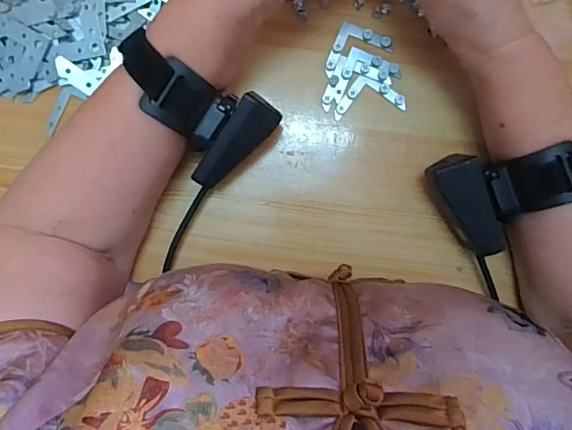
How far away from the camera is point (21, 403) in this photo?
0.17 metres

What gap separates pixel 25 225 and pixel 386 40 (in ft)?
0.90

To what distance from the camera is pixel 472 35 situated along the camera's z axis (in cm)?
26.3

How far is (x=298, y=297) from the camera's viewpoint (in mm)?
234

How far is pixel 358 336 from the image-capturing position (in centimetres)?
21.9

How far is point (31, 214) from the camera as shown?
264mm

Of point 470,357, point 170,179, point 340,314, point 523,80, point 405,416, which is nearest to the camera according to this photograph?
point 405,416

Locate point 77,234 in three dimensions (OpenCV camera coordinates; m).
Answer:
(-0.127, 0.012, 0.270)

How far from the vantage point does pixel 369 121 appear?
1.095ft

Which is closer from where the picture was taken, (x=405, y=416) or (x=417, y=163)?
(x=405, y=416)

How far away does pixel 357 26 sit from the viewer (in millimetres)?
331

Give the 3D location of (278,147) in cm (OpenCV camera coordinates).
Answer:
(-0.6, -5.1, 33.5)

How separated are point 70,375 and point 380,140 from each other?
0.816 feet

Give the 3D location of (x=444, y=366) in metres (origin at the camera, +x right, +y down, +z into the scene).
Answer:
(0.071, 0.068, 0.201)

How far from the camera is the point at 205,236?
33.8 centimetres

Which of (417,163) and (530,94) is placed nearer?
(530,94)

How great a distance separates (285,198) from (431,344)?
160 millimetres

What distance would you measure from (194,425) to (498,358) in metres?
0.14

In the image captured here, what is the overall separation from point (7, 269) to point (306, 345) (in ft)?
0.55

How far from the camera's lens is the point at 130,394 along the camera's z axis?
171 millimetres

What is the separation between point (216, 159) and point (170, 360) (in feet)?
0.49

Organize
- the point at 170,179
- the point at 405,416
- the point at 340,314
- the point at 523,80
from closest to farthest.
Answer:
the point at 405,416
the point at 340,314
the point at 523,80
the point at 170,179
